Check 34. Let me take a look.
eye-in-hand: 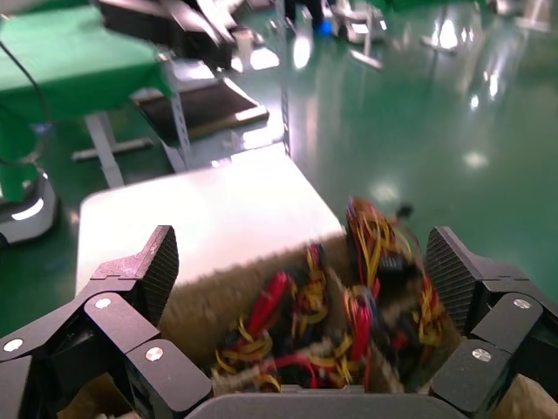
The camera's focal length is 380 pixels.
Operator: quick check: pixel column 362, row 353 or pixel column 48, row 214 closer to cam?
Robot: pixel column 362, row 353
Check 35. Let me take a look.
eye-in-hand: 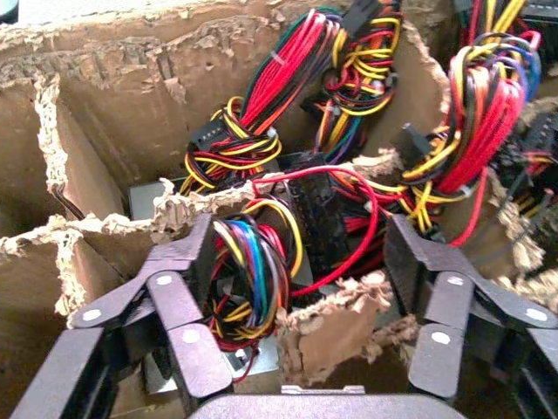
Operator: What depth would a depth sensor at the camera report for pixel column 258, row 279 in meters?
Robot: 0.158
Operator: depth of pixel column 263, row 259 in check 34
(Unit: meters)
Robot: 0.422
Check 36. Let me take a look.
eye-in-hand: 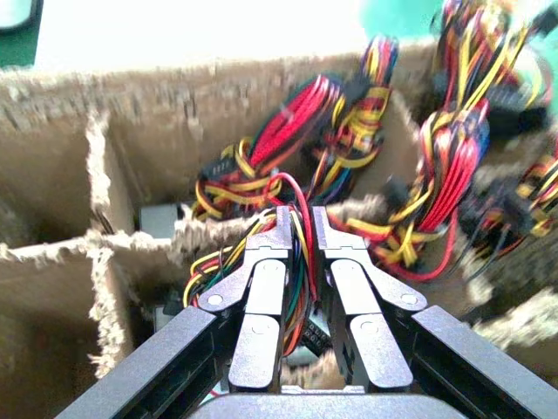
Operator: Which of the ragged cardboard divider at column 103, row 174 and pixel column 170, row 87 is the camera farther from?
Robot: pixel column 170, row 87
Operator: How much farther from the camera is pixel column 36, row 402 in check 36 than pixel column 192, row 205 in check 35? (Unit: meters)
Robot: 0.105
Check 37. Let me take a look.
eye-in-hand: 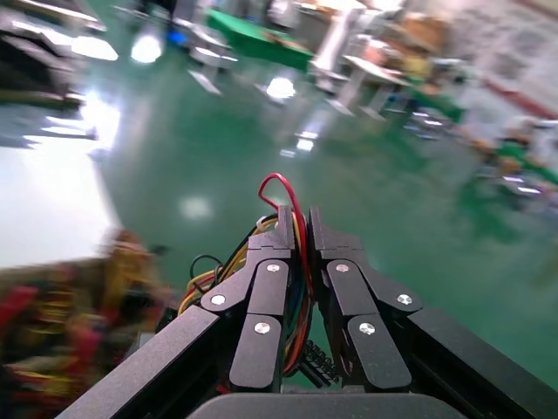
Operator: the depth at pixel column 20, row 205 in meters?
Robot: 0.796
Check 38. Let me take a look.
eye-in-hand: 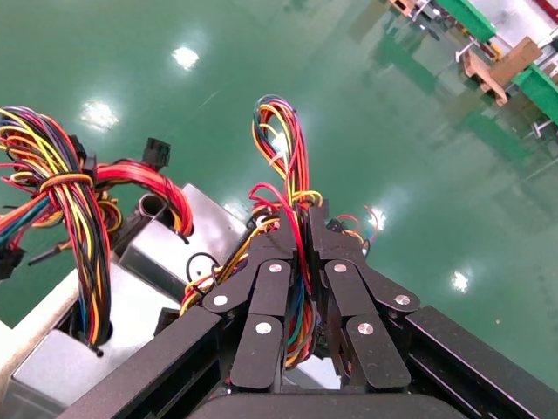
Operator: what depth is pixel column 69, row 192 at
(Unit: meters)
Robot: 0.237
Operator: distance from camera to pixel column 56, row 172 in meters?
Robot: 0.243
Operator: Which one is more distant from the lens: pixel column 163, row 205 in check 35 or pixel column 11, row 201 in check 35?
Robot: pixel column 11, row 201 in check 35
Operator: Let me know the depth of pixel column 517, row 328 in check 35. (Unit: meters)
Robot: 0.093
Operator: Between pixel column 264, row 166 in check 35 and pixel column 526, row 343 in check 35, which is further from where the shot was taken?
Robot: pixel column 264, row 166 in check 35
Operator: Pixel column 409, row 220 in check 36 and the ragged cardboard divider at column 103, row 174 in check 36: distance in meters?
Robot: 0.162
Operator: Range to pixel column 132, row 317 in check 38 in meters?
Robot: 0.238
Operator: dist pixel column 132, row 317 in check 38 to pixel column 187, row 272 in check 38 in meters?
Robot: 0.047
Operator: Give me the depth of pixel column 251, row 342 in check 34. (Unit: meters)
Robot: 0.406
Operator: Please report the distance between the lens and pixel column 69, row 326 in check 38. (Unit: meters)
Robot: 0.222
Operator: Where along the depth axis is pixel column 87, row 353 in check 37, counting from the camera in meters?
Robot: 0.391
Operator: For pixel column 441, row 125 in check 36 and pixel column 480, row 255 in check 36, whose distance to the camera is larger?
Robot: pixel column 480, row 255 in check 36
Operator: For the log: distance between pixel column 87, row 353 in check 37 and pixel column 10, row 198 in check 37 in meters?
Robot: 0.577
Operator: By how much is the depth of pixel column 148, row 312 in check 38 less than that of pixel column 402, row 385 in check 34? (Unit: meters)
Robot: 0.092
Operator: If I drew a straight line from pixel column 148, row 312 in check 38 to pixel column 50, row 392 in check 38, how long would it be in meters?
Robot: 0.068
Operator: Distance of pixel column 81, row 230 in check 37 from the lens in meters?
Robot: 0.818
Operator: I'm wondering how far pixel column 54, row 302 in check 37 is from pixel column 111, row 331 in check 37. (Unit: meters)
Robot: 0.076
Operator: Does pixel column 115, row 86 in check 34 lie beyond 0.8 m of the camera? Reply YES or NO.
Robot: YES.
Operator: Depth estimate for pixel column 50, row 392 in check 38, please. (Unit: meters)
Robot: 0.194
